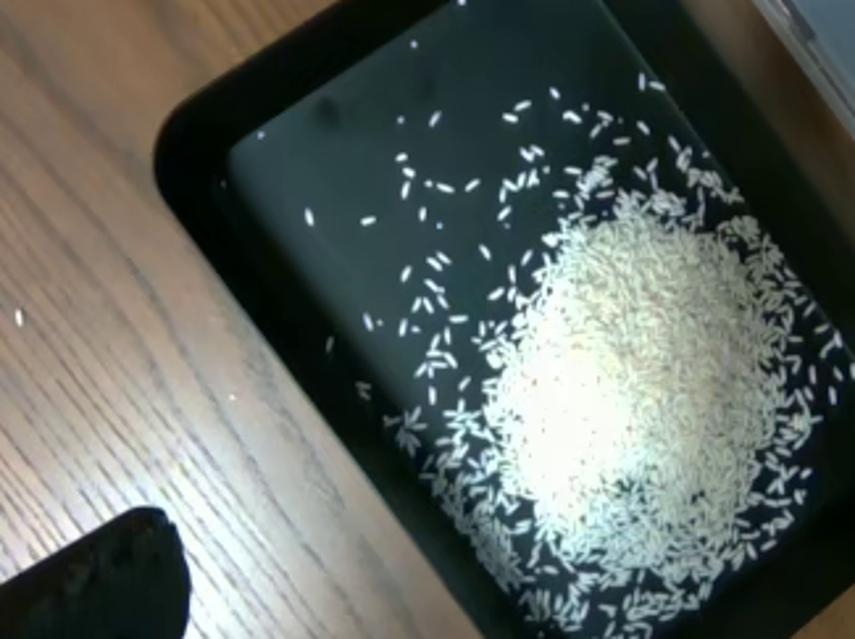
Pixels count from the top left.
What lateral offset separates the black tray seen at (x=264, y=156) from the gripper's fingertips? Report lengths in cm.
10.3 centimeters to the left, approximately.
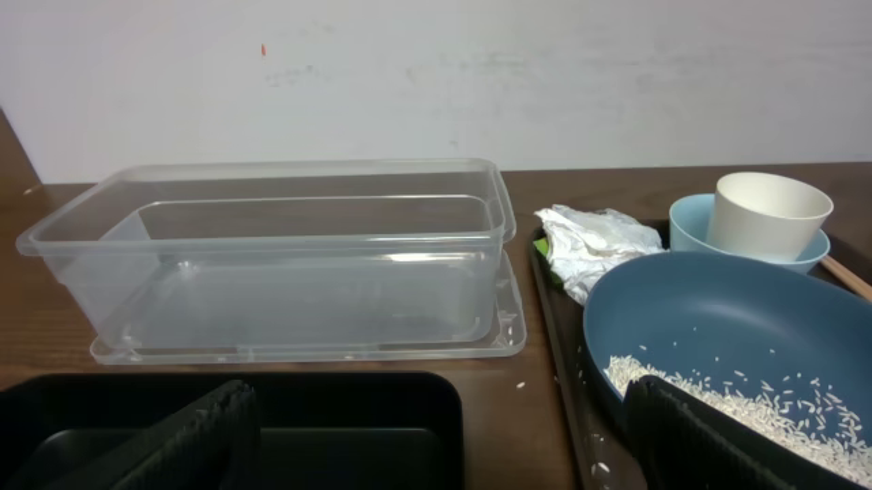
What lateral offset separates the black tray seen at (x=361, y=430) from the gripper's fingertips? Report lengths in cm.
4.7 centimeters to the left, approximately.
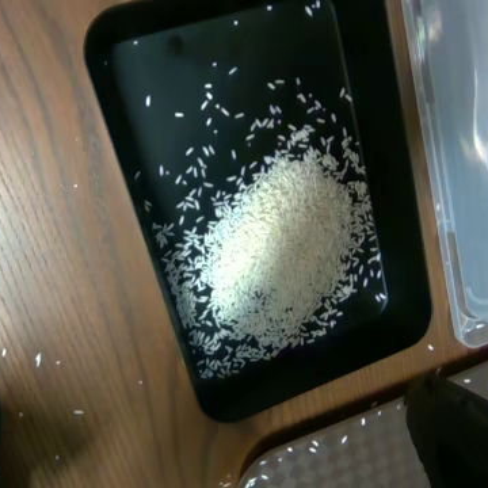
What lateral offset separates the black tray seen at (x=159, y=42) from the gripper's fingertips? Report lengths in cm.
2.6 centimeters to the left, approximately.
